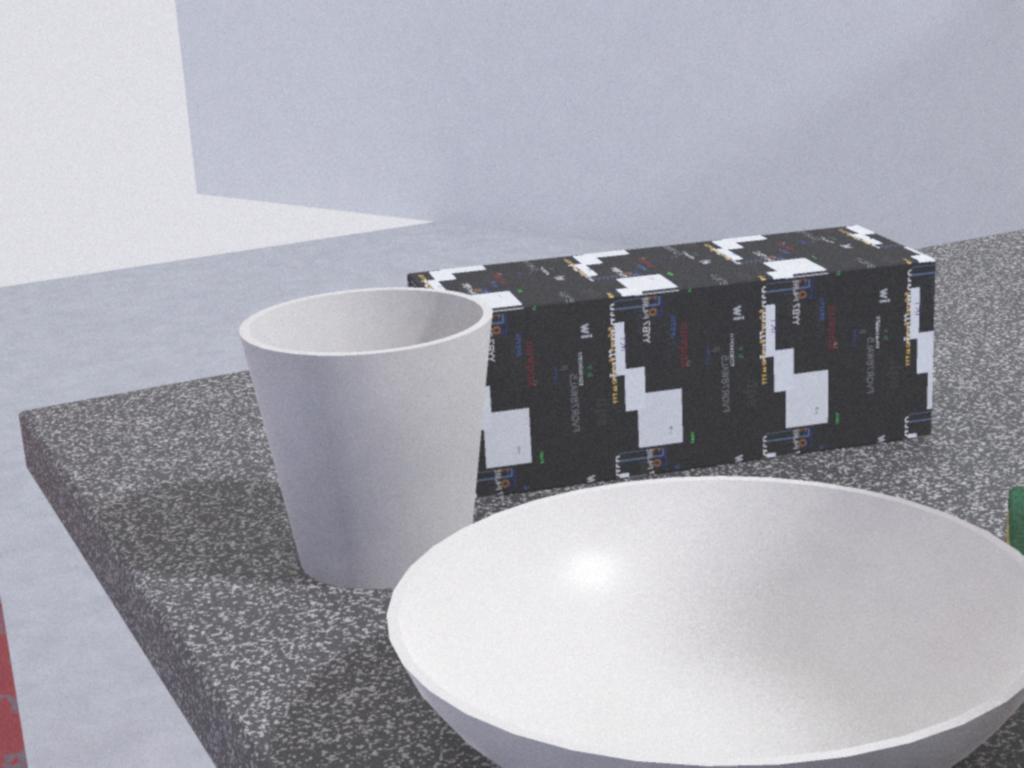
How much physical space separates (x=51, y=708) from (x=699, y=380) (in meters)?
1.84

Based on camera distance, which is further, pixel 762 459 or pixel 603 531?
pixel 762 459

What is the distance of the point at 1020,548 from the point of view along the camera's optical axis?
48.8cm

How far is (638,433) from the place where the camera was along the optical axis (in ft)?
2.06

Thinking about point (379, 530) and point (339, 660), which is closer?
point (339, 660)

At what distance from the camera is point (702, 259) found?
657 mm

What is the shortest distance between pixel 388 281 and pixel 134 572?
3.98 meters

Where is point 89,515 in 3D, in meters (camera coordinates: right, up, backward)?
(-0.163, -0.051, -0.631)

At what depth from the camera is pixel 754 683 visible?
1.521 feet

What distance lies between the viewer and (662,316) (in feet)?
2.03

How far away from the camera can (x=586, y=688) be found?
0.47 m

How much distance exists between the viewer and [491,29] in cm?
491.7

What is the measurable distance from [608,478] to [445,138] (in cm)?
459.4

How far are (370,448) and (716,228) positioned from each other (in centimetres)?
415.0

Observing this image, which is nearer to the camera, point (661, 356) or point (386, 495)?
point (386, 495)

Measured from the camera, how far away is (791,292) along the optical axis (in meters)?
0.63

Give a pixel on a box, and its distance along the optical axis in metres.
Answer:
(698, 355), 0.626 metres

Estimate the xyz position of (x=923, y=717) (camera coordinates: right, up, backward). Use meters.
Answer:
(0.108, -0.088, -0.431)
